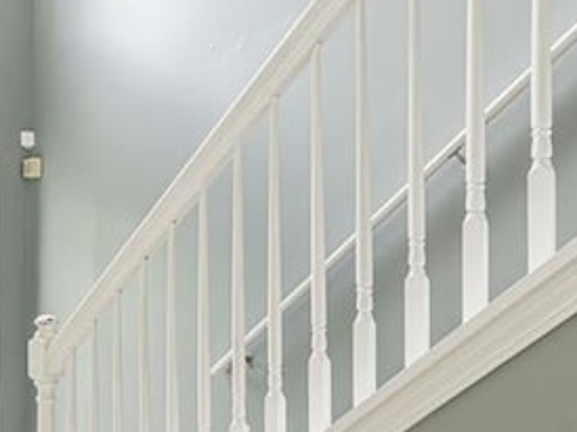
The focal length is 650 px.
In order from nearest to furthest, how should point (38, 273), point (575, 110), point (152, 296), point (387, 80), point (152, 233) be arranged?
1. point (152, 233)
2. point (575, 110)
3. point (387, 80)
4. point (152, 296)
5. point (38, 273)

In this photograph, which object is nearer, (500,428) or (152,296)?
(500,428)

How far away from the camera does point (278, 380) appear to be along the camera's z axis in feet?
4.57

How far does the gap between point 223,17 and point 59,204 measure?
1400mm

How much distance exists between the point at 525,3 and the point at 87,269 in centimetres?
236

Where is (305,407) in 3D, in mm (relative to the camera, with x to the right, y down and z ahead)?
(58, 747, 2495)

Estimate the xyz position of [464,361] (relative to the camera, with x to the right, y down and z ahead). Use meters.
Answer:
(0.30, 0.26, 1.18)

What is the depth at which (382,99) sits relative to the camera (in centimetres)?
253

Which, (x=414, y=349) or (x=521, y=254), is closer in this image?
(x=414, y=349)

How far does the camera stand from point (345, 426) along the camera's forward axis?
4.14ft

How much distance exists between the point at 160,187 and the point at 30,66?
134cm

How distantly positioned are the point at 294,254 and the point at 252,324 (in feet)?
1.15

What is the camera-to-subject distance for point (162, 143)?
3.19 meters

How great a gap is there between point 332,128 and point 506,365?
5.23 feet

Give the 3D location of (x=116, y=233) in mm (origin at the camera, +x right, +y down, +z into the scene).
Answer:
(-905, 95, 3325)

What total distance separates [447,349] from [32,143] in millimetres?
3183

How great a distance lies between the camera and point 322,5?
140 centimetres

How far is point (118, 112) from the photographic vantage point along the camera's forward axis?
11.1 ft

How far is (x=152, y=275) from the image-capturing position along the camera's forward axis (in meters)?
3.10

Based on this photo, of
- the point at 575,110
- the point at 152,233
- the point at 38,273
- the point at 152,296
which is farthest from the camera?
the point at 38,273

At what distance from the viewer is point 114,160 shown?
3.38 meters

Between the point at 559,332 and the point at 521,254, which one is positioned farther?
the point at 521,254

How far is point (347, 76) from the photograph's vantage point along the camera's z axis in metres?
2.64
